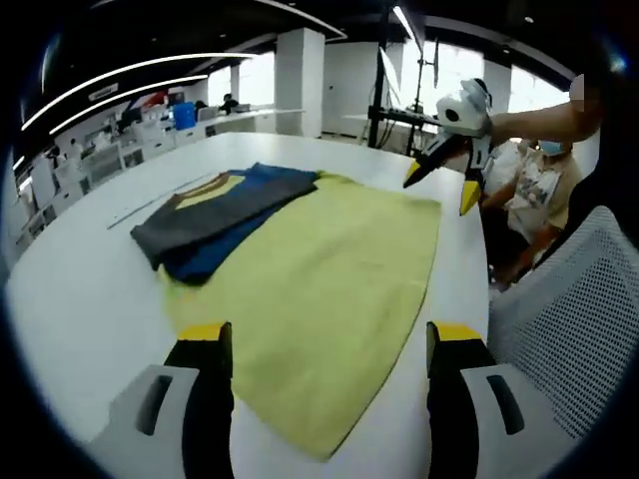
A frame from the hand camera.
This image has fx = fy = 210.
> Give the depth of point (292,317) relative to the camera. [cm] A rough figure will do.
Around 16 centimetres.
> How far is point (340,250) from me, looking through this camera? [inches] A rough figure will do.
9 inches, roughly.
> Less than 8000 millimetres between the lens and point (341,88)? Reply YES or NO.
YES.
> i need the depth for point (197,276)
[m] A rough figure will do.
Somewhere near 0.18 metres.
